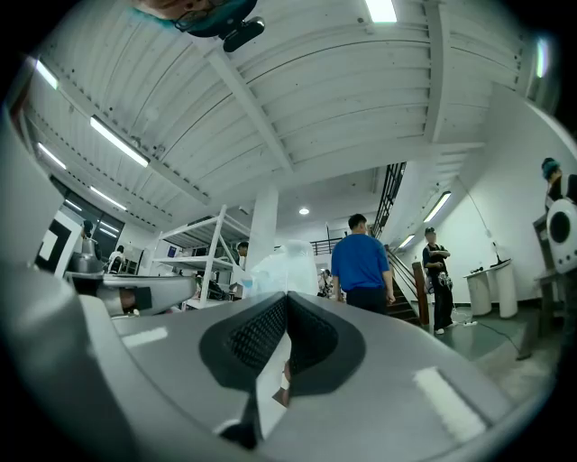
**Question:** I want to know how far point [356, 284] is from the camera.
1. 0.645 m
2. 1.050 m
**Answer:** 2

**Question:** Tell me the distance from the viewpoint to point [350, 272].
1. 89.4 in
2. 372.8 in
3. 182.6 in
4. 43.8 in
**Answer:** 4

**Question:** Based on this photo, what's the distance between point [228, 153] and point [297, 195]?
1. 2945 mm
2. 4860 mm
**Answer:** 2

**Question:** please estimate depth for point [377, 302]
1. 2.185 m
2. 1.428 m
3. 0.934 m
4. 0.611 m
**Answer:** 3

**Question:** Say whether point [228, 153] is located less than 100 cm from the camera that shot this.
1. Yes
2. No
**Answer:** 2

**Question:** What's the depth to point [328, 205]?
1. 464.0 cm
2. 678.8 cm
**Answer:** 2

